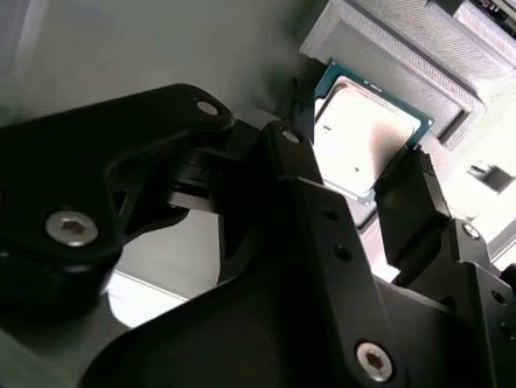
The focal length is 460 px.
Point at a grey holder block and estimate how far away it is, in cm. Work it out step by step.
Position in the image: (344, 35)
Edge pixels: (316, 20), (473, 121)
Apparent span = sqrt((473 - 316)**2 + (121 - 20)**2) = 187 px
Real span ~ 5.7 cm
Distance = focal length * real span / apparent span = 460 * 5.7 / 187 = 14.0 cm
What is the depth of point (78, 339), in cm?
6.5
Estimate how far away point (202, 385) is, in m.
0.06
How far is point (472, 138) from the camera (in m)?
0.17
